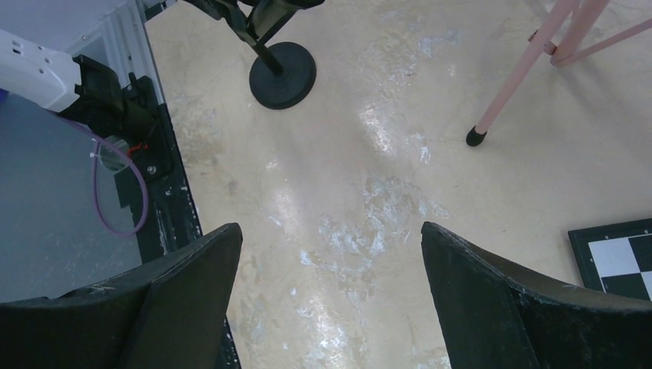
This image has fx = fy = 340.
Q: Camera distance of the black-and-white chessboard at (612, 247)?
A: roughly 34.4cm
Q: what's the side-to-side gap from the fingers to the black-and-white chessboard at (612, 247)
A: 29.4cm to the right
